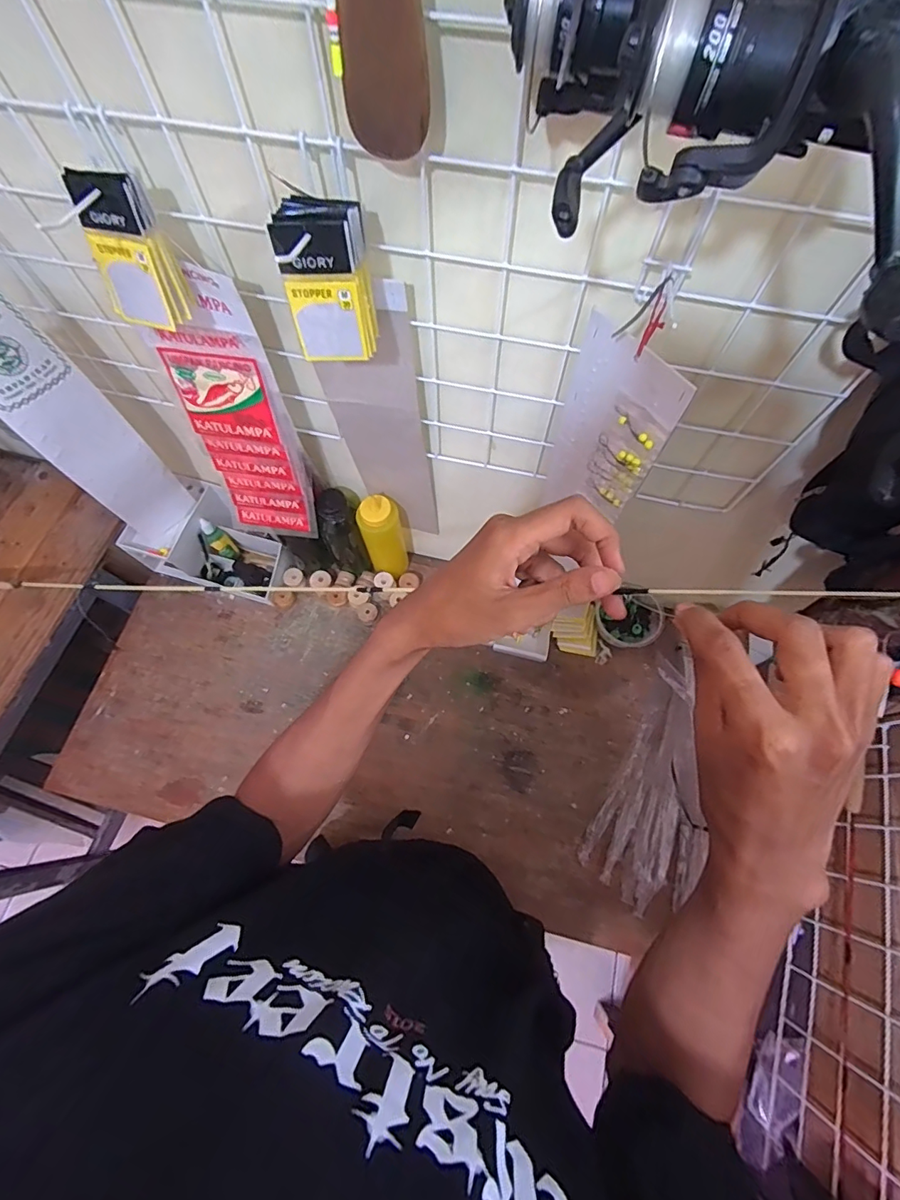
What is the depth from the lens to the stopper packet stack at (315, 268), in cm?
35.9
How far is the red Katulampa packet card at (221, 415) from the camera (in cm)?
55.5
